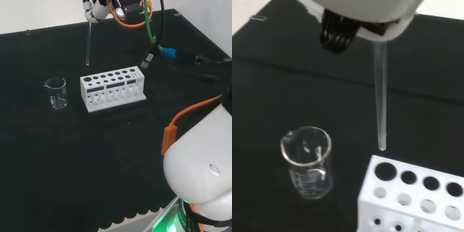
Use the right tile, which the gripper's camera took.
[request] Range to the spot at pixel (324, 199)? Roughly is fine.
[reply] 461 mm
[request] Less than 600 mm between the lens and the spot at pixel (442, 8)? Return a boolean.
[reply] false
[request] How far off is the spot at pixel (418, 92) from whoever took this picture? Roughly is fine.
[reply] 627 mm
[request] Say the depth of the spot at pixel (284, 104). Roughly is fine.
[reply] 611 mm
